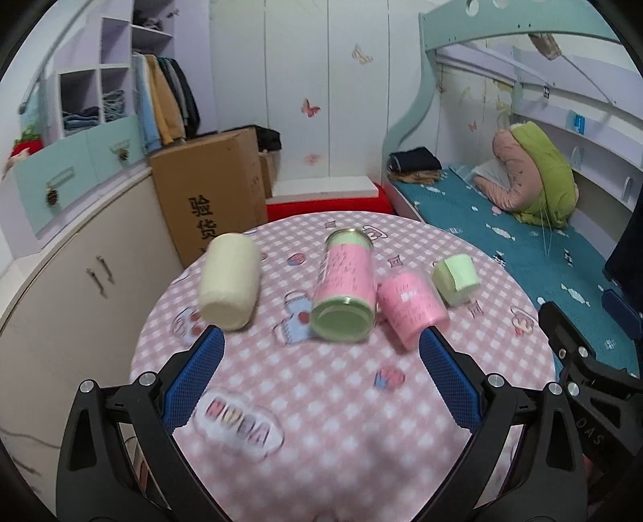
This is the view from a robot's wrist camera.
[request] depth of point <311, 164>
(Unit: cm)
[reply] 159.1 centimeters
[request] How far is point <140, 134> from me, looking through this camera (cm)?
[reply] 82.9 centimeters
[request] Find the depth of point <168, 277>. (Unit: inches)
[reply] 40.5 inches
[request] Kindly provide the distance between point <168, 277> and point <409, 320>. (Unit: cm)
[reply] 115.4 centimeters
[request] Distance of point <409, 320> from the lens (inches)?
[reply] 8.7 inches
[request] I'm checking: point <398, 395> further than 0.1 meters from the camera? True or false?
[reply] True
